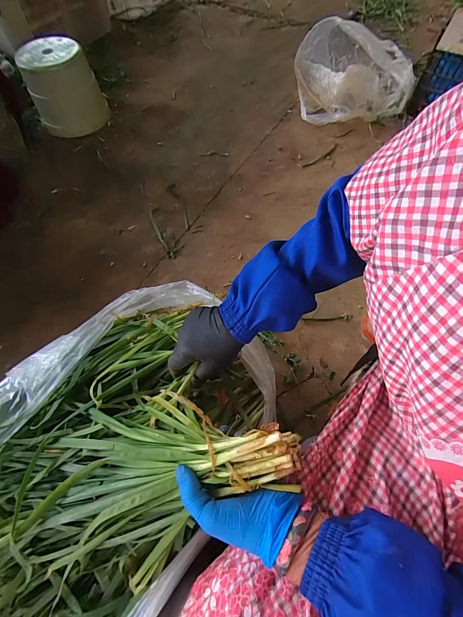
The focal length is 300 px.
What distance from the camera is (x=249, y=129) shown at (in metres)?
1.221

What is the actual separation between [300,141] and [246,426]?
118.2 centimetres

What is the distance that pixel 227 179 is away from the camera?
111.3 centimetres

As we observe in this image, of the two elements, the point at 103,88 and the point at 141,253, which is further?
the point at 103,88

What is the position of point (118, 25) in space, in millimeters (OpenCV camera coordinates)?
(-610, -1537, 1605)

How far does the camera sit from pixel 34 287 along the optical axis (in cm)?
90.2

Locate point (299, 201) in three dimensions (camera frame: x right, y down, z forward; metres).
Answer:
(0.243, -0.383, 1.061)

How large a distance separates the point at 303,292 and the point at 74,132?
1.316 m

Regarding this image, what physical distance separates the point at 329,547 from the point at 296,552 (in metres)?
0.027

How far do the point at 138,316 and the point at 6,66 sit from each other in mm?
1505

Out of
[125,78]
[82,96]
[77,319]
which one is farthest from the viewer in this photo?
[125,78]

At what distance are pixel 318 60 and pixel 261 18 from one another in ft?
2.599

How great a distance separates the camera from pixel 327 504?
297mm

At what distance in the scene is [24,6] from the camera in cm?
124.3

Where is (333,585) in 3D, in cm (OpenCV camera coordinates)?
(7.8, 21.1, 22.5)

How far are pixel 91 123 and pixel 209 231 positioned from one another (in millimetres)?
720

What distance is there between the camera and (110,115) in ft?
4.046

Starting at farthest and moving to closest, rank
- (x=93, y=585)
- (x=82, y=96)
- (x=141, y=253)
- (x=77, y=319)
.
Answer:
(x=82, y=96), (x=141, y=253), (x=77, y=319), (x=93, y=585)

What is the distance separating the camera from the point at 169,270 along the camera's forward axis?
36.59 inches

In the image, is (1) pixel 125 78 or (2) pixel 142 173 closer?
(2) pixel 142 173

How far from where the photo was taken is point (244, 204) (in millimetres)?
1053

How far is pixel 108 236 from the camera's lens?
98.0 centimetres

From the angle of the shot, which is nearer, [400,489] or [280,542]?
[280,542]
